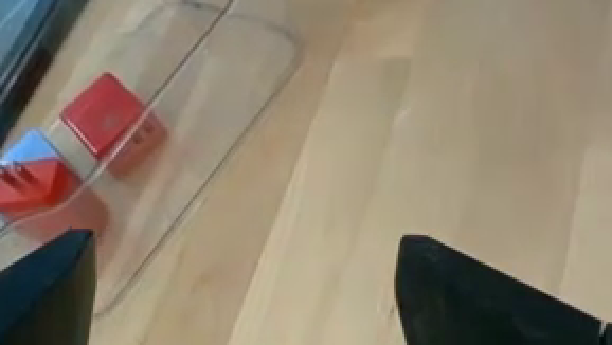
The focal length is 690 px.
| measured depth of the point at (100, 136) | 42 cm. |
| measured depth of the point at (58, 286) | 8 cm. |
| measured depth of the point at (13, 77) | 50 cm. |
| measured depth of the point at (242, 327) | 35 cm. |
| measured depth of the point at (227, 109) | 44 cm. |
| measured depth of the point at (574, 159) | 35 cm. |
